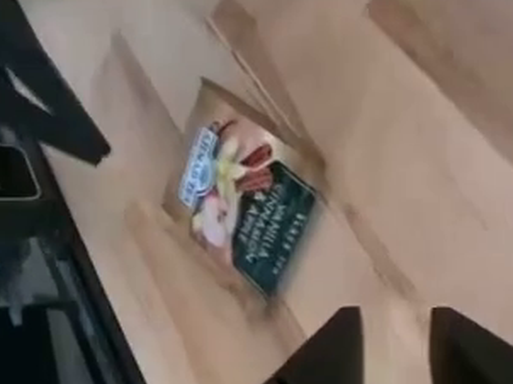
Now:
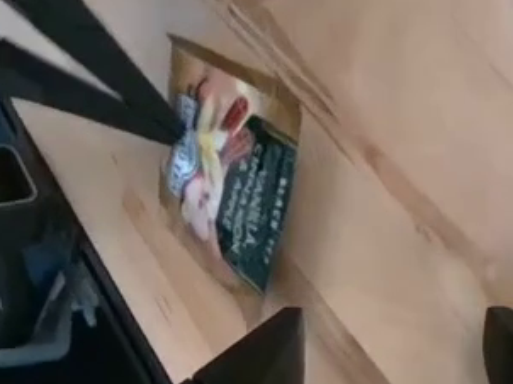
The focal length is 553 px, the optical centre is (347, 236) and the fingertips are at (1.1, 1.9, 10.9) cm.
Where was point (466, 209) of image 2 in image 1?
[412, 264]
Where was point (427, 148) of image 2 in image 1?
[392, 215]
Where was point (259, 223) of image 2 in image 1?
[273, 243]
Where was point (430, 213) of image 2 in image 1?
[386, 261]
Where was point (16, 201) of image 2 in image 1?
[22, 198]
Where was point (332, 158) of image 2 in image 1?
[318, 208]
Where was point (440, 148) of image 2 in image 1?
[400, 216]
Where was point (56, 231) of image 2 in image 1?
[51, 229]
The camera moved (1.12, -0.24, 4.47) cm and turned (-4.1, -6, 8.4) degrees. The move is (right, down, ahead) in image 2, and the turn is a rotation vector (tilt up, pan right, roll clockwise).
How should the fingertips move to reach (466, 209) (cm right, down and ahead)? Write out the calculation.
In image 1: (412, 264)
Lens distortion: small
Without the rotation = (412, 264) rotated by (4.1, 6, -8.4) degrees = (472, 210)
Shift in x = 472 - 466 = 6 px, too small to triangulate
Estimated depth ≈ 11.4 cm
Right of the camera = (x - centre x) × depth / focal length = (466 - 347) × 11.4 / 553 = 2.5 cm
Down from the camera = (y - centre y) × depth / focal length = (209 - 236) × 11.4 / 553 = -0.6 cm
Offset = (right, down, depth) - fingertips = (2.5, -0.6, 11.4) - (1.1, 1.9, 10.9) = (1.4, -2.5, 0.5) cm
Between the fingers? no
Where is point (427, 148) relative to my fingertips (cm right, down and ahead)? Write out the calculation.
In image 1: (392, 215)
Lens distortion: small, but there's too little parallax to triangulate reliably
Estimated depth ≈ 11.9 cm
Right of the camera = (x - centre x) × depth / focal length = (427 - 347) × 11.9 / 553 = 1.7 cm
Down from the camera = (y - centre y) × depth / focal length = (148 - 236) × 11.9 / 553 = -1.9 cm
Offset = (right, down, depth) - fingertips = (1.7, -1.9, 11.9) - (1.1, 1.9, 10.9) = (0.6, -3.8, 1.0) cm
Between the fingers? no
